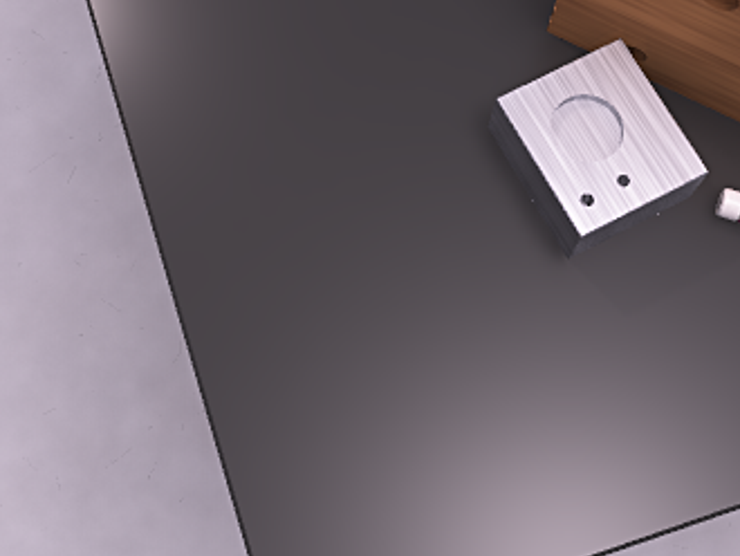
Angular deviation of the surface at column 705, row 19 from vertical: 1 degree
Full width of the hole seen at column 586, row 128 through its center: 3cm
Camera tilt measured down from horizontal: 74 degrees
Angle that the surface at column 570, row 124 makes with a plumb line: 90 degrees
